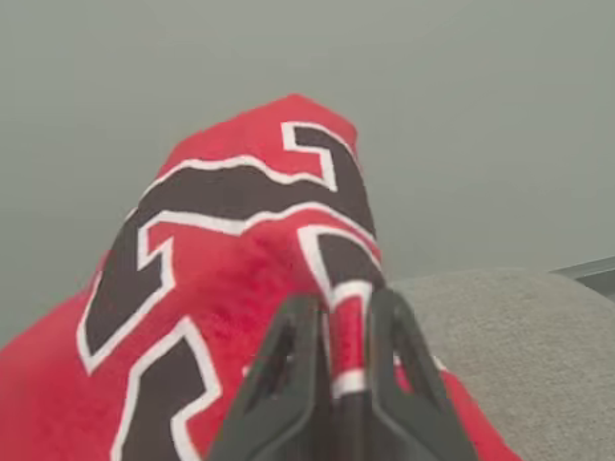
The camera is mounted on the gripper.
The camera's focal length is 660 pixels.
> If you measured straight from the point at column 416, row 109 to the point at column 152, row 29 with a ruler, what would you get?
0.227 metres
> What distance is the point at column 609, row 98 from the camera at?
0.589 metres
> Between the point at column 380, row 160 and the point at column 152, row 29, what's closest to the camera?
the point at column 152, row 29
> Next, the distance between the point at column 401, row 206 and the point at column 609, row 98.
0.210 metres
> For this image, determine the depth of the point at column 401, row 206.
0.630 metres
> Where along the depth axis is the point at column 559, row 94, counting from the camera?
0.580 metres
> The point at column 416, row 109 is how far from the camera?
0.572 metres
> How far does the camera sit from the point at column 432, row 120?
0.580 metres
